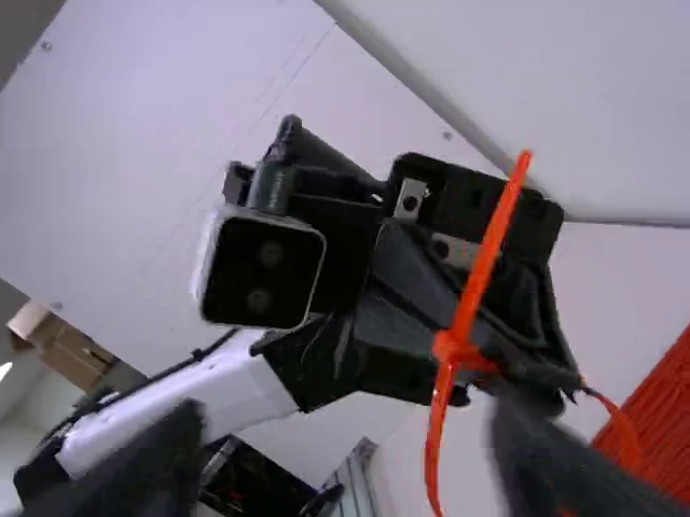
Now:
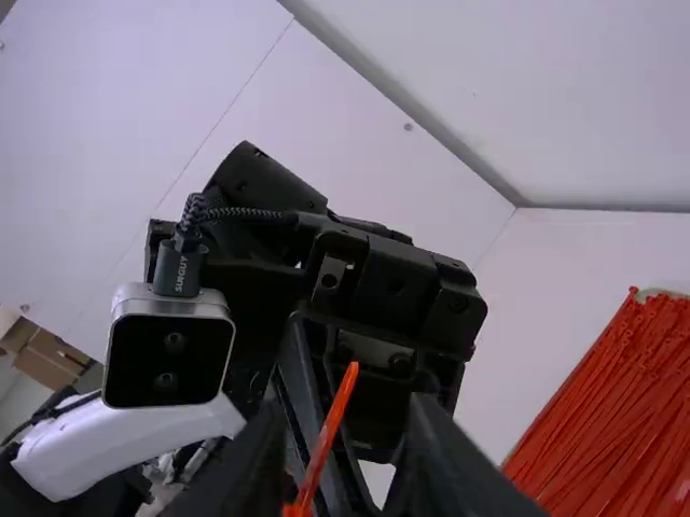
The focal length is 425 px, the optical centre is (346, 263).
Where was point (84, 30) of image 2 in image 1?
[127, 32]
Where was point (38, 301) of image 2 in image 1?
[68, 300]
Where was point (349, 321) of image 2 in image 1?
moved
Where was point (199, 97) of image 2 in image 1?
[237, 100]
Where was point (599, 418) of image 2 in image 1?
[662, 454]
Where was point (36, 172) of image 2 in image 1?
[73, 172]
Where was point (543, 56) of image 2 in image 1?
[605, 62]
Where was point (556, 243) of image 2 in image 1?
[603, 261]
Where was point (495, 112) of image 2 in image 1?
[543, 121]
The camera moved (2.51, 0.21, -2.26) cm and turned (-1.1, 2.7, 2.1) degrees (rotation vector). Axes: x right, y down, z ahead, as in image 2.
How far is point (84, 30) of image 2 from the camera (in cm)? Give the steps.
In image 1: (127, 32)
Lens distortion: small
With the camera's turn undone = (127, 32) rotated by (1.1, -2.7, -2.1) degrees = (90, 24)
Shift in x = 90 - 84 = 6 px, too small to triangulate
Depth by eye: about 74.5 cm
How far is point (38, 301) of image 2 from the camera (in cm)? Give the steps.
In image 1: (68, 300)
Lens distortion: small
With the camera's turn undone = (68, 300) rotated by (1.1, -2.7, -2.1) degrees = (40, 304)
Shift in y = 304 - 301 = 3 px, too small to triangulate
Depth by eye: about 79.1 cm
